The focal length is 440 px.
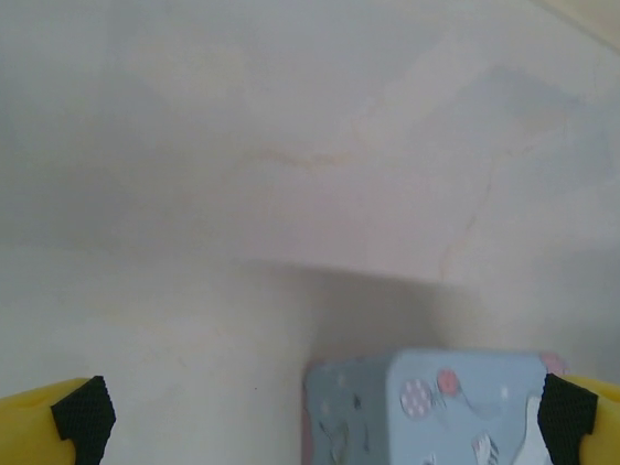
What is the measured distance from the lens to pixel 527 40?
48.1 centimetres

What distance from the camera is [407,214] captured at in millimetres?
309

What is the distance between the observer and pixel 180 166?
23.5 cm

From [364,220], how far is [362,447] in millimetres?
145

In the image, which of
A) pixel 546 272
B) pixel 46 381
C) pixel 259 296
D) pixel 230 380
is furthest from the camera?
pixel 546 272

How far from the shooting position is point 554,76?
0.488 metres

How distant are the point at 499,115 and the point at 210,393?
356 millimetres

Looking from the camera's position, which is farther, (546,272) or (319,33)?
(546,272)

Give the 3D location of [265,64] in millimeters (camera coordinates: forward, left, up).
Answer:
(284, 29, 110)

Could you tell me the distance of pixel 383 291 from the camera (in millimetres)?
278

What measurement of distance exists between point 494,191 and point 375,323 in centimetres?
18.0

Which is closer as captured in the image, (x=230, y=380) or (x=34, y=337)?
(x=34, y=337)

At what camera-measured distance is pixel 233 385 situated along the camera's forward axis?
215 mm

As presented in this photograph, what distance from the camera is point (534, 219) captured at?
1.269ft

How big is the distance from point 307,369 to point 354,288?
0.059 m

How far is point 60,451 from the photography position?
0.257ft

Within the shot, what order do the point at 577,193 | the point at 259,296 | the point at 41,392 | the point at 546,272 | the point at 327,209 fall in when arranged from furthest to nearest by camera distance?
1. the point at 577,193
2. the point at 546,272
3. the point at 327,209
4. the point at 259,296
5. the point at 41,392

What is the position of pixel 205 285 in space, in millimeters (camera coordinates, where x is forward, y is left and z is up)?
(223, 53, -28)

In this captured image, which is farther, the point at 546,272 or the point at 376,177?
the point at 546,272

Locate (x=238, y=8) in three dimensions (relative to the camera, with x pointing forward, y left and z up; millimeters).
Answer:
(287, 47, 148)

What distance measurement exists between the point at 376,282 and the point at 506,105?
258 millimetres

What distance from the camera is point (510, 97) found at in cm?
42.7

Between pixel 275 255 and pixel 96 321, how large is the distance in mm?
97
